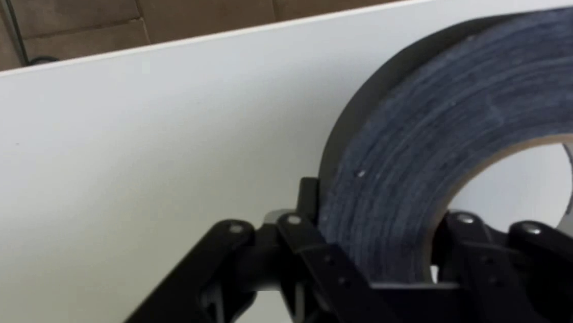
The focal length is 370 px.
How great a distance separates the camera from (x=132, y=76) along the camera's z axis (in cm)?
19.8

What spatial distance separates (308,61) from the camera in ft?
0.643

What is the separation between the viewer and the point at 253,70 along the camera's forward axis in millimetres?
198

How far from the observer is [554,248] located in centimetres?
10.8

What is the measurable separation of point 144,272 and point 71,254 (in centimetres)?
4.7

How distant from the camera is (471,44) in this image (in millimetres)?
101

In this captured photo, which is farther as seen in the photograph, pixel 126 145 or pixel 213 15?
pixel 213 15

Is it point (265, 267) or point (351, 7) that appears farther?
point (351, 7)

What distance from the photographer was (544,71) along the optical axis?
0.103 meters

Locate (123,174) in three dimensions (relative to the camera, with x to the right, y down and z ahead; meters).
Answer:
(-0.095, 0.008, 0.219)

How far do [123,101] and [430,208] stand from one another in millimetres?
164

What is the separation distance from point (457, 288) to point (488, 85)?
0.185 feet

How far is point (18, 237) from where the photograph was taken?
235 mm

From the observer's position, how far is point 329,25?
0.623ft

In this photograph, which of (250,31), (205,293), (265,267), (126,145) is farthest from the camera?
(126,145)

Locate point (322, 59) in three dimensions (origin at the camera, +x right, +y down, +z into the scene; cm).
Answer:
(1.9, -5.3, 19.6)

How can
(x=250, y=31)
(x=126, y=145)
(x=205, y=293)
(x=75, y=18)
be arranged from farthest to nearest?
(x=75, y=18) → (x=126, y=145) → (x=250, y=31) → (x=205, y=293)

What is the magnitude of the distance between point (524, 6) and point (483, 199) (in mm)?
109

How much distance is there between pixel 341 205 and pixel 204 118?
11.3 cm

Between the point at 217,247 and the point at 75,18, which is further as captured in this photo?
the point at 75,18

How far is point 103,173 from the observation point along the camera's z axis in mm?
218

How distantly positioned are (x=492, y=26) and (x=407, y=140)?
1.48 inches

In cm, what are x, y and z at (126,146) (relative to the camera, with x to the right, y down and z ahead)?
(-9.0, -0.8, 21.2)
